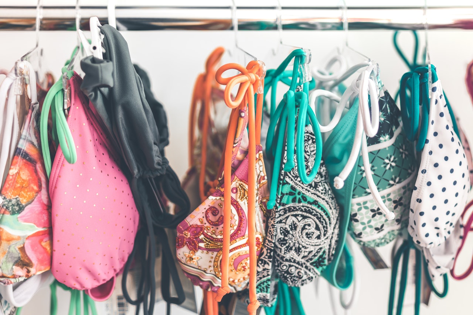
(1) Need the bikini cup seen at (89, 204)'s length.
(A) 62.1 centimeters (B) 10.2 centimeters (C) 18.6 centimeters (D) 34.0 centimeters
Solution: C
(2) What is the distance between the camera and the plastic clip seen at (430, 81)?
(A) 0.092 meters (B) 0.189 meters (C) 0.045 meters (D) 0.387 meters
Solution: D
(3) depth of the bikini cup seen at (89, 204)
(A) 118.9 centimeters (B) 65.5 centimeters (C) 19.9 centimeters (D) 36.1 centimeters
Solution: D
